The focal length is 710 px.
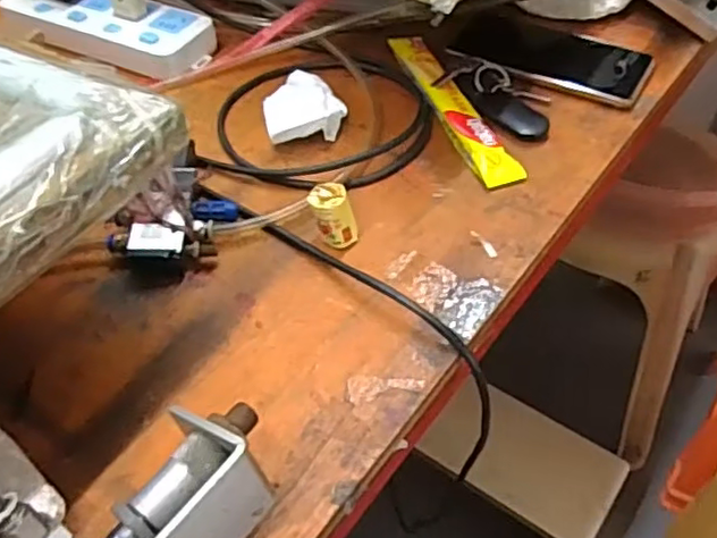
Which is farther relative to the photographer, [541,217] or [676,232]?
[676,232]

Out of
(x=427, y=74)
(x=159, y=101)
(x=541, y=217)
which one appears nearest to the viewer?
(x=159, y=101)

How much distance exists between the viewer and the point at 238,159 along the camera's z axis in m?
0.54

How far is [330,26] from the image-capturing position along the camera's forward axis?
0.62 meters

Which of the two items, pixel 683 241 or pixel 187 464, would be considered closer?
pixel 187 464

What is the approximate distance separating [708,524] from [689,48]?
50.2cm

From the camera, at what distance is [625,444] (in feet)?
3.60

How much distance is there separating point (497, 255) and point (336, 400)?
0.15m

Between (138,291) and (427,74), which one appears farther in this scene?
(427,74)

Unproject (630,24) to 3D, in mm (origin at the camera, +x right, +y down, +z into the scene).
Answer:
(250, -225, 651)

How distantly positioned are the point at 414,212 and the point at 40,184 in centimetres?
26.0

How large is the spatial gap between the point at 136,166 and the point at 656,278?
2.392 feet

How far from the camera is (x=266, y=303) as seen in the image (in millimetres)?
448

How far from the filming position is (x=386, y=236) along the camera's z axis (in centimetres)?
48.1

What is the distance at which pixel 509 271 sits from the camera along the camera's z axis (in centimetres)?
46.0

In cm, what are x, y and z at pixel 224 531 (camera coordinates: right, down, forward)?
(-5.4, 10.6, 28.6)

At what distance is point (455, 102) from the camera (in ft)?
1.84

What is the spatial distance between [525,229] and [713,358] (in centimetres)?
93.4

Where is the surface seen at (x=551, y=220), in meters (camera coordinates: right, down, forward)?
(0.133, -0.033, 0.489)

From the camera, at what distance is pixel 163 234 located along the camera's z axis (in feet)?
1.51

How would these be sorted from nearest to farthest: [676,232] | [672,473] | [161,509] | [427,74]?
1. [161,509]
2. [427,74]
3. [676,232]
4. [672,473]

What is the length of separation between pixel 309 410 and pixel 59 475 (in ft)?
0.45

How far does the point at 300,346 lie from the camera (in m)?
0.43
